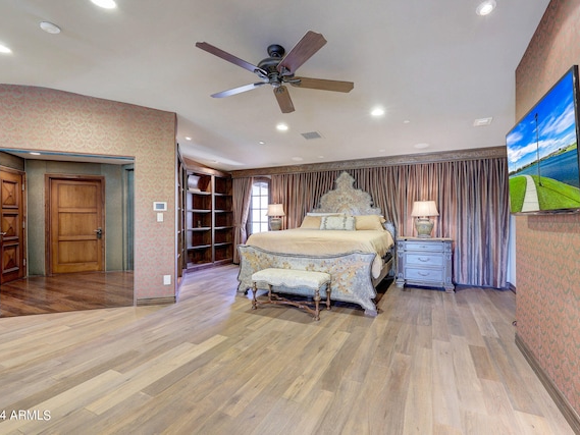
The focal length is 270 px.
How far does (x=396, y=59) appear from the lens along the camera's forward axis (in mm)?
2220

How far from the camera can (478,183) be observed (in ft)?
15.0

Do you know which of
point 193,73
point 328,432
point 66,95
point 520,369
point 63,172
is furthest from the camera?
point 63,172

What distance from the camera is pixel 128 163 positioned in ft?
19.9

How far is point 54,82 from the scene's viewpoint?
9.88 ft

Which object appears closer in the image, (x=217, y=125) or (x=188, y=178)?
(x=217, y=125)

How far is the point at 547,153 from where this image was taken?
1.44m

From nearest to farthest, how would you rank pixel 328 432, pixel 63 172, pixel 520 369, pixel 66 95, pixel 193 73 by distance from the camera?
pixel 328 432
pixel 520 369
pixel 193 73
pixel 66 95
pixel 63 172

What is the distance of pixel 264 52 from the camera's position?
222 centimetres

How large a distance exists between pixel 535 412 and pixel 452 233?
3.72 metres

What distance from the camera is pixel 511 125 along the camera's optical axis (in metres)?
3.45

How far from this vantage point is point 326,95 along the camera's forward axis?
2.86m

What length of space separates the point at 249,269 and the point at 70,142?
2698mm

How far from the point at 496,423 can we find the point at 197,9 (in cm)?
310

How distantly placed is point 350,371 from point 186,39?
2831 millimetres

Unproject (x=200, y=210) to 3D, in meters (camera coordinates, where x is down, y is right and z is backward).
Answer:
(-0.17, -2.06, -6.35)

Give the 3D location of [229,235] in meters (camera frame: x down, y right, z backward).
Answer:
(0.50, -1.61, -7.41)

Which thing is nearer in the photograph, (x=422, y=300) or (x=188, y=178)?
(x=422, y=300)

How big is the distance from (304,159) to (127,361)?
4.58 metres

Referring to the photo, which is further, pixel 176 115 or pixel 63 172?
pixel 63 172

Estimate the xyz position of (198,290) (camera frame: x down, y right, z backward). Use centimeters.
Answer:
(116, -144, -435)

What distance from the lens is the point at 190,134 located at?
14.3 ft

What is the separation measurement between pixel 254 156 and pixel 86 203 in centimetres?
375
